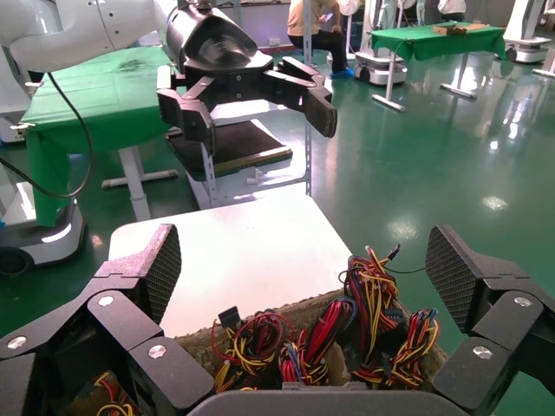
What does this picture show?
A robot gripper's view of a workshop with a container of bundled colourful cables, a white surface, another robot arm and green-covered tables in the background.
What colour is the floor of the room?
The floor is green.
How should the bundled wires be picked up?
Grip gently around the bundle, avoiding snags.
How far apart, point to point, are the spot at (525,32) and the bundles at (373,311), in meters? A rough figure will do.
approximately 4.4 m
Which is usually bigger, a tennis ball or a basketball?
A basketball is bigger than a tennis ball.
